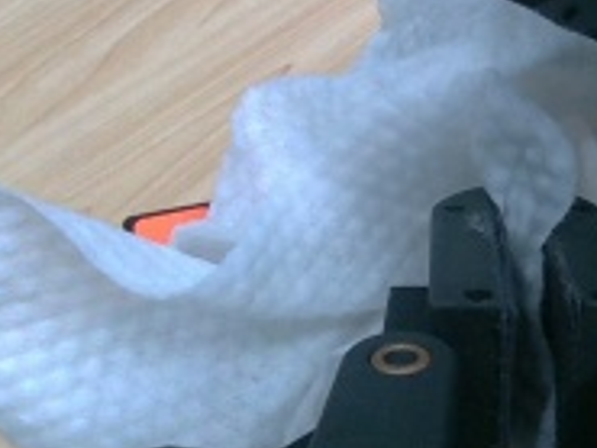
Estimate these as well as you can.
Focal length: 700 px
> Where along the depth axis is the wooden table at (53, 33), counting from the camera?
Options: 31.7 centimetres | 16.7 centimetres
31.7 centimetres
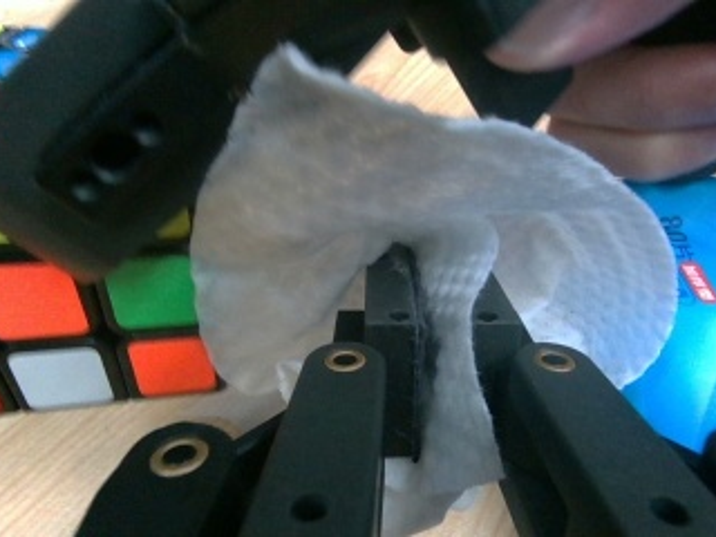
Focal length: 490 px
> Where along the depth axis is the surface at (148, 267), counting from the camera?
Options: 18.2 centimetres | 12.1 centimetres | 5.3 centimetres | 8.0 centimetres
8.0 centimetres
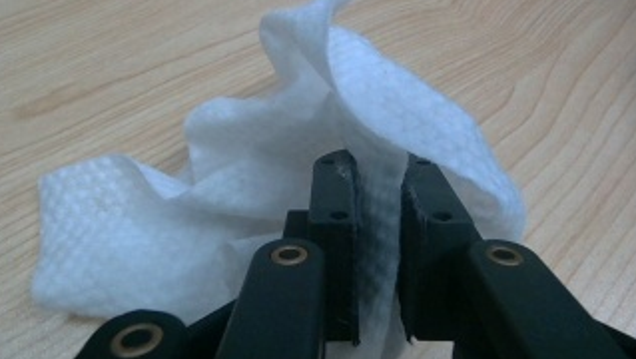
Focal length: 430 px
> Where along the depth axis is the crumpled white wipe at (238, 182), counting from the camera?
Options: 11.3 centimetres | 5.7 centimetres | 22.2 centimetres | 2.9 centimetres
11.3 centimetres
